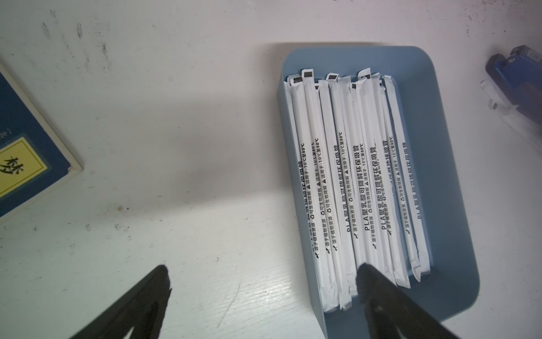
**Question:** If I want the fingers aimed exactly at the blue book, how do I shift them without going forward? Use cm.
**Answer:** Left: 18.1 cm and up: 2.6 cm.

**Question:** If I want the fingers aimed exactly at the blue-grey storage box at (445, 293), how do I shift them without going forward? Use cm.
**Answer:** Right: 19.9 cm and down: 12.8 cm.

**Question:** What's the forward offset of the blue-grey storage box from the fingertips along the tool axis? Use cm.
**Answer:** 6.8 cm.

